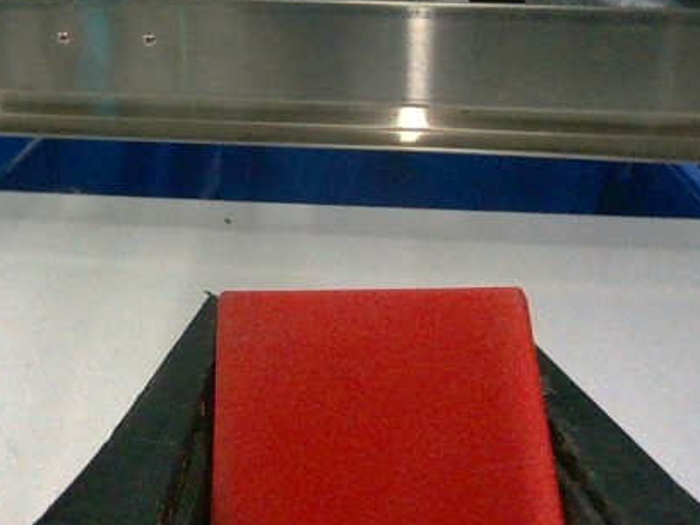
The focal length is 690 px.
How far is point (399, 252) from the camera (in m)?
0.499
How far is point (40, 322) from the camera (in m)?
0.448
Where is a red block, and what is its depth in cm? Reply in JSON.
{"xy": [384, 430], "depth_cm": 6.9}
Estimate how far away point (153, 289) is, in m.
0.470
